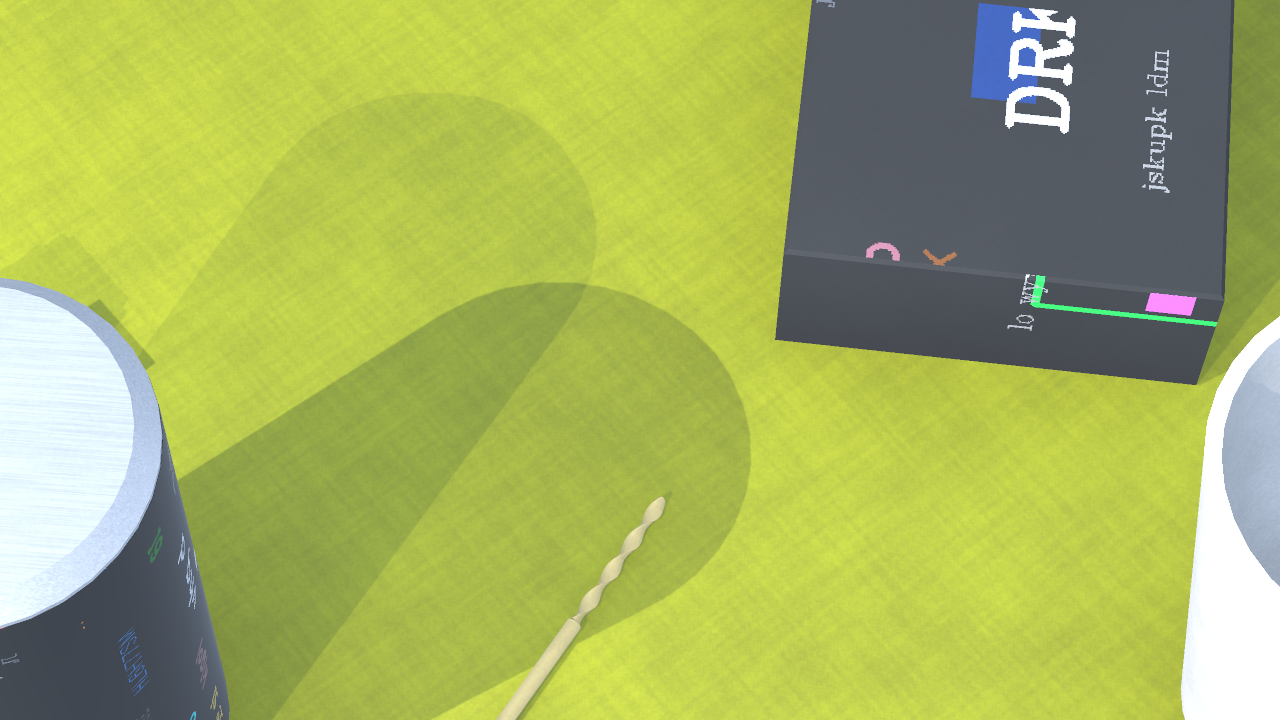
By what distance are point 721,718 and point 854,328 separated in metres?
0.088

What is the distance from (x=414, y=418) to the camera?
669 millimetres

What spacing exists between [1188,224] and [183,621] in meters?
0.220

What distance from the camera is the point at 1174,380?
2.209ft

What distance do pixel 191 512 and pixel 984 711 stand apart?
164 mm

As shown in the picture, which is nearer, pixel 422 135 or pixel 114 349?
pixel 114 349

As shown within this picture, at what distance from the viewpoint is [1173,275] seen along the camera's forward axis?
0.646m

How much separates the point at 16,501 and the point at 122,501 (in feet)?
0.055

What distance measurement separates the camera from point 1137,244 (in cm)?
64.9

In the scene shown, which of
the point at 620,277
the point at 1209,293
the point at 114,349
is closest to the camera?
the point at 114,349

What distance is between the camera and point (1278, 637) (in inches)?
21.72

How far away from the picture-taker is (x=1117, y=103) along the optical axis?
66.6 cm

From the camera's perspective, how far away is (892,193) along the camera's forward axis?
2.146 ft

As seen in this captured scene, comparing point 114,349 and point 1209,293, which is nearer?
point 114,349

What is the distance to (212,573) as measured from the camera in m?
0.651

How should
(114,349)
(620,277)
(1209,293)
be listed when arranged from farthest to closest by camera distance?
(620,277), (1209,293), (114,349)

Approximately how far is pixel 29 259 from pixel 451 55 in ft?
0.335

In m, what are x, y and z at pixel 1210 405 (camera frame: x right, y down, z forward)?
(0.118, 0.009, 0.672)

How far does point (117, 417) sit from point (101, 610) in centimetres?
3.2

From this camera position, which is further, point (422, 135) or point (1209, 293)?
point (422, 135)

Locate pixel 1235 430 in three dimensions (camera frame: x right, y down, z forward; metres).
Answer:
(0.106, 0.013, 0.577)

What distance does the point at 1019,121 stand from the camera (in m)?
0.663

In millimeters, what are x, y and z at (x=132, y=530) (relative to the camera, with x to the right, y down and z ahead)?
(-82, 27, 524)
